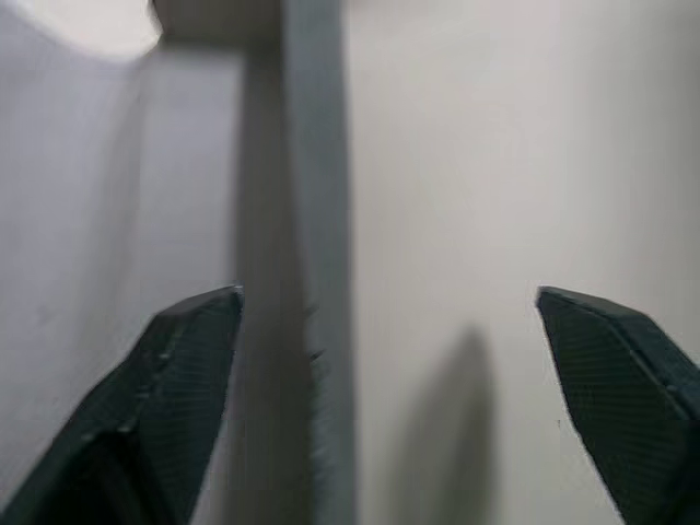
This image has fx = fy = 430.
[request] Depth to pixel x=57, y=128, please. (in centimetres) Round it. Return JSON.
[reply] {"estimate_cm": 15}
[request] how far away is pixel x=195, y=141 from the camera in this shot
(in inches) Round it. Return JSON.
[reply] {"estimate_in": 6}
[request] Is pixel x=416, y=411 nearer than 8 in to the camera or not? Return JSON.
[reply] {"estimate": true}
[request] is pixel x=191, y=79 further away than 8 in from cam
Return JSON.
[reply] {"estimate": false}
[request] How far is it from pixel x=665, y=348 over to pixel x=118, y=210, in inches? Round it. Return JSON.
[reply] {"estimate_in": 6}
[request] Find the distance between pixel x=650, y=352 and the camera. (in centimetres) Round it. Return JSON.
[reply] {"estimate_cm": 7}
